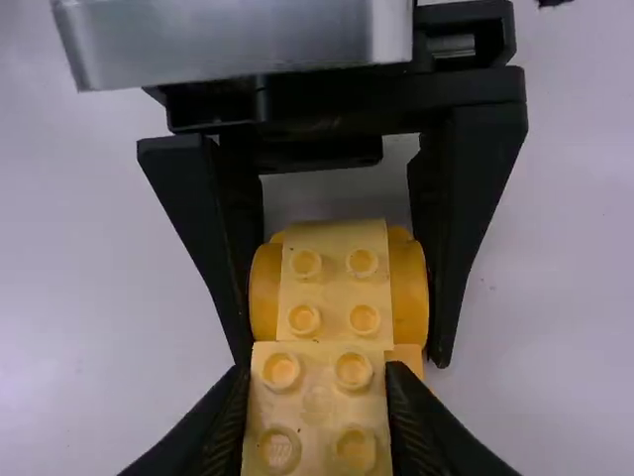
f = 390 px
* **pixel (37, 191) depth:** 19.0 centimetres
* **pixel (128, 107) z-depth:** 21.1 centimetres
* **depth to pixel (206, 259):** 11.1 centimetres
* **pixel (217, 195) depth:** 10.4 centimetres
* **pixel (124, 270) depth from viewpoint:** 16.6 centimetres
